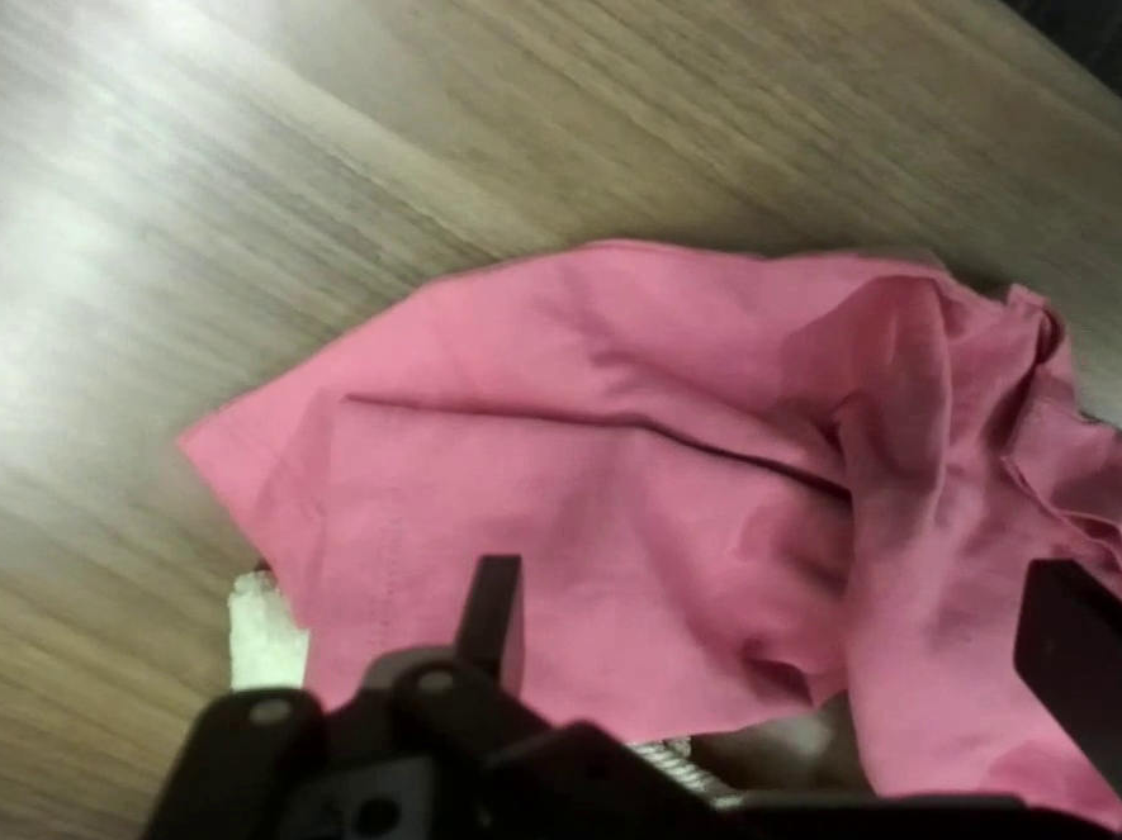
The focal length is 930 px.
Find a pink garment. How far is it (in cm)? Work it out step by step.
Pixel: (777, 451)
Endpoints: (764, 719), (841, 253)
Apparent span = sqrt((841 - 764)**2 + (719 - 253)**2) = 472 px
Physical span ~ 12.2 cm
Distance = focal length * physical span / apparent span = 930 * 12.2 / 472 = 24.0 cm
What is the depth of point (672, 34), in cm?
22.3
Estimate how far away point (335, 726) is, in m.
0.113
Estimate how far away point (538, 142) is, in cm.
22.6
